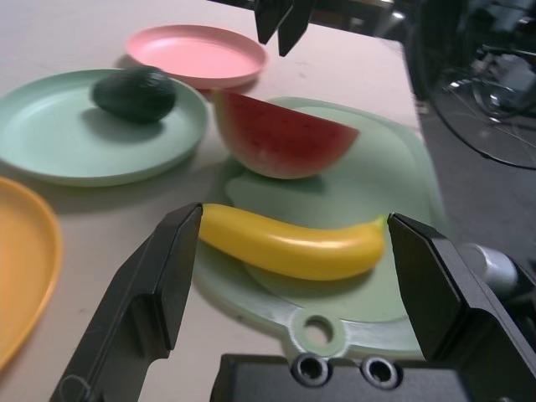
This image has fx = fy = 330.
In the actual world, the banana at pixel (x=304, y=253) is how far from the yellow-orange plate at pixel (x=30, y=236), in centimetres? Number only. 18.7
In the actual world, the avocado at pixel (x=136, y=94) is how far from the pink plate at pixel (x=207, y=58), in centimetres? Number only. 20.3
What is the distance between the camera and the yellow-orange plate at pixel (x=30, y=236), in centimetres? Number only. 22.5
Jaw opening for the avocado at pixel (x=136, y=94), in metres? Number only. 0.051
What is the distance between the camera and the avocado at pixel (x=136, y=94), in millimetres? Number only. 310
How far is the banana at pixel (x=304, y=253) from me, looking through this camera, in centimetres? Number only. 21.1
